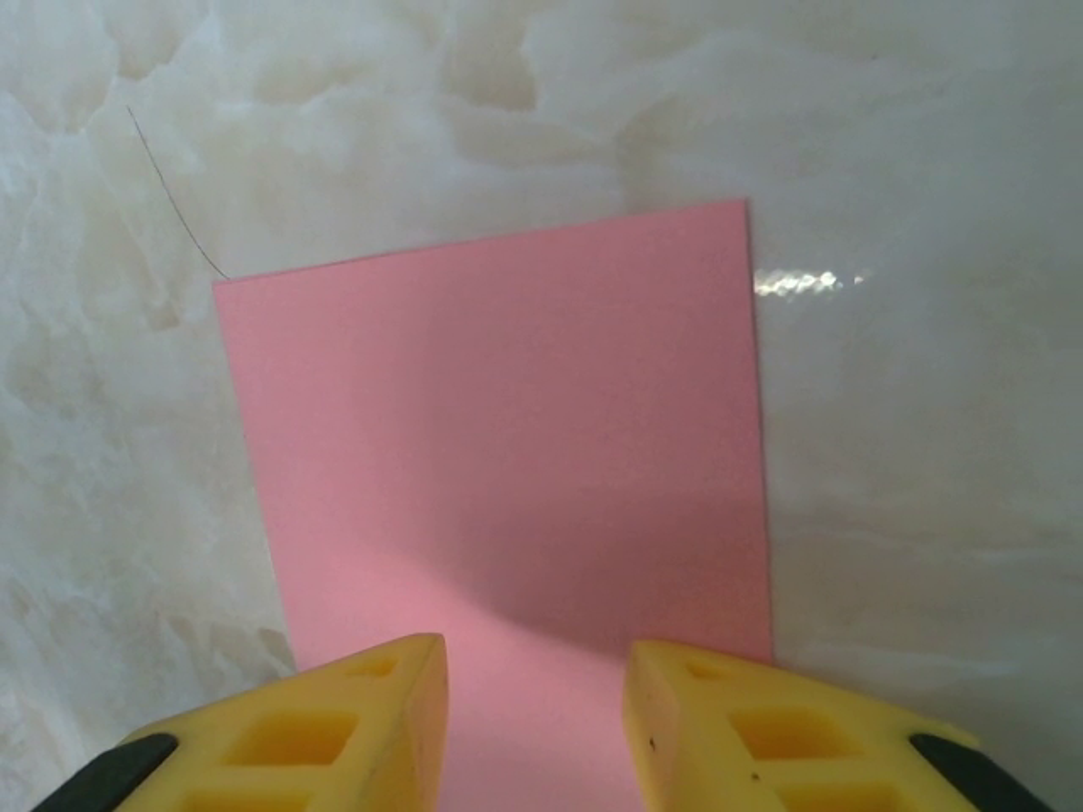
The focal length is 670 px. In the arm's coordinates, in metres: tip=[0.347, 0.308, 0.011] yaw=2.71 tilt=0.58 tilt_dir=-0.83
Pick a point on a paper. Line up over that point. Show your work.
Paper: at (506, 455)
Where the gripper would land: (559, 651)
Gap right in the picture ≈ -0.008 m
Gap up in the picture ≈ 0.028 m
Picture right, in the arm's axes = (cos(yaw), sin(yaw)) = (cos(2.71), sin(2.71)) = (-0.908, 0.418)
Picture up, in the arm's axes = (-sin(yaw), cos(yaw)) = (-0.418, -0.908)
Move = gap right × picture right + gap up × picture up = -0.008 × (-0.908, 0.418) + 0.028 × (-0.418, -0.908) = (-0.004, -0.029) m
Target = tip + move = (0.347, 0.308) + (-0.004, -0.029) = (0.343, 0.279) m
Distance to move = √((-0.004)² + (-0.029)²) = 0.029 m
Lined up to begin with (within 0.02 m)? 0.029 ≥ 0.02, so no
